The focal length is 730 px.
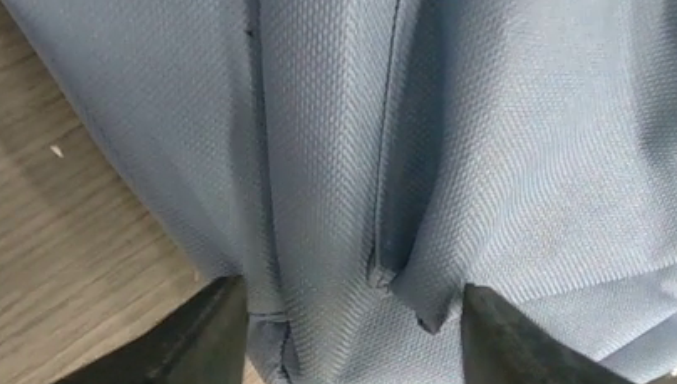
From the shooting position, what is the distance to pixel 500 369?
10.5cm

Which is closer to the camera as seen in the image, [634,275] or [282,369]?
[282,369]

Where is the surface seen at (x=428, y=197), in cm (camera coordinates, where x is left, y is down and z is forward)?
(-1.7, 0.1, 13.6)

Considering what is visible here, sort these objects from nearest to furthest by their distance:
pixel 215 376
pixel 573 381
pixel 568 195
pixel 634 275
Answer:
pixel 573 381
pixel 215 376
pixel 568 195
pixel 634 275

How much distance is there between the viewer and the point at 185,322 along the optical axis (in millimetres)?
117

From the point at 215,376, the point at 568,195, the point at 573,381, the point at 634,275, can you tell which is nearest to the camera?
the point at 573,381

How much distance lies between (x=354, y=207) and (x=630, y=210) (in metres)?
0.066

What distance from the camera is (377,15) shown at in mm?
120

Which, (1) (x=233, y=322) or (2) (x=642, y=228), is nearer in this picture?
(1) (x=233, y=322)

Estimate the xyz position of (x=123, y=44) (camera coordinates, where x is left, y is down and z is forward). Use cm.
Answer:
(3.6, -2.5, 12.4)

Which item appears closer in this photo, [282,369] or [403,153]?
[403,153]

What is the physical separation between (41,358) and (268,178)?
0.082 meters

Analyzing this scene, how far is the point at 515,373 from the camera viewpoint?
9.5 cm

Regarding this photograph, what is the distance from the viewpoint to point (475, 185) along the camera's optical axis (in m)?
0.129

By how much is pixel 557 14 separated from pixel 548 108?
17mm

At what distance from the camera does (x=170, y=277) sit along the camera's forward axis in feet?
0.622

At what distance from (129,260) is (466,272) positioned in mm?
88

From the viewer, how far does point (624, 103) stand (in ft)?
0.486

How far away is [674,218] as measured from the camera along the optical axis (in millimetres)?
162

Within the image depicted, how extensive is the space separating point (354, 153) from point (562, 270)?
60mm

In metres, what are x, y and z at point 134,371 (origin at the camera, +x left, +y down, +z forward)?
(0.027, 0.024, 0.095)

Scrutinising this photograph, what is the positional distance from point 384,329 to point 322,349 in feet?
0.044

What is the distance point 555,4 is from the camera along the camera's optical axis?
4.91 inches
